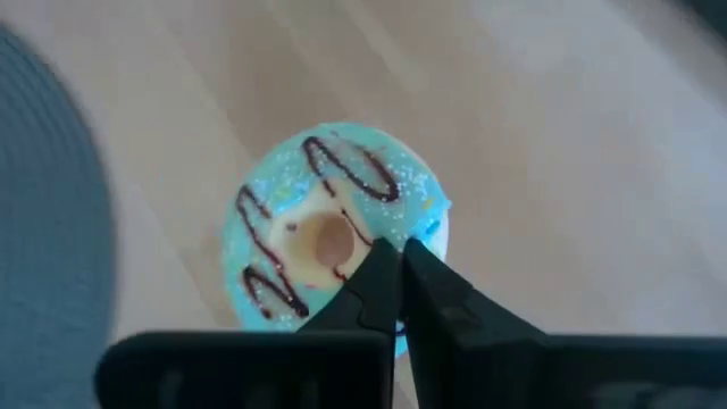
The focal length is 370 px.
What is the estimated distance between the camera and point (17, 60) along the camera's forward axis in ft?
0.582

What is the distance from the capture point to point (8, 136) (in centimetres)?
16.6

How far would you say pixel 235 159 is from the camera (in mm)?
171

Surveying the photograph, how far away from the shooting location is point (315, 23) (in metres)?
0.195

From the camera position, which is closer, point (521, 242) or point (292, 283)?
point (292, 283)

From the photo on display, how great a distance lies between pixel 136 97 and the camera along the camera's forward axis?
17.7cm

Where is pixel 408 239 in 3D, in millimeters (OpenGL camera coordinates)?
(13, -10, -113)

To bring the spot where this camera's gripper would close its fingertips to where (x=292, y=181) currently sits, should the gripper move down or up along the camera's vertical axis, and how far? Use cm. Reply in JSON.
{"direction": "up", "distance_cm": 2.7}

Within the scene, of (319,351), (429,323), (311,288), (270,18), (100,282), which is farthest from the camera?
(270,18)

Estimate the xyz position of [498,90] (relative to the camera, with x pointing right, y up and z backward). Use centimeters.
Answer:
(6.9, 6.0, -18.9)

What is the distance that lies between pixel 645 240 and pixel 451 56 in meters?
0.132

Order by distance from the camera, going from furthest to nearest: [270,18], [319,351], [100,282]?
[270,18], [100,282], [319,351]

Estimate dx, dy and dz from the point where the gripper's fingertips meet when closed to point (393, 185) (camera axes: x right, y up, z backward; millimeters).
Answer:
(-1, 25, -12)

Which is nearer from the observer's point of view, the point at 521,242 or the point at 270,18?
the point at 521,242

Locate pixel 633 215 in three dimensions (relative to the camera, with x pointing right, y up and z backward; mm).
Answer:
(131, -5, -179)

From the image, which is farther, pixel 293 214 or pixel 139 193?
pixel 139 193

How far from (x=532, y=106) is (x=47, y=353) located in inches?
9.44

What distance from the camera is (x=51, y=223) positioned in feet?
0.511

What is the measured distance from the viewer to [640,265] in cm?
17.2

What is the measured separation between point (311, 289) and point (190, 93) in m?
0.122

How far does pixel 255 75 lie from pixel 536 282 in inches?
6.54

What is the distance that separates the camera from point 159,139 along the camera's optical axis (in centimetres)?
17.2

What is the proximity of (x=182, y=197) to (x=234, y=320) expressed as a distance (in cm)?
6.0

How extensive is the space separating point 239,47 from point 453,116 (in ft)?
0.378

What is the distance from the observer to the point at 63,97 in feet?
0.568

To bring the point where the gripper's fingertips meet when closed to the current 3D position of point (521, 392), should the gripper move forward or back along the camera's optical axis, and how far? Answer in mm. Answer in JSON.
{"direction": "back", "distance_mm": 69}

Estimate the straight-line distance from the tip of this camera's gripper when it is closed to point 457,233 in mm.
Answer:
65
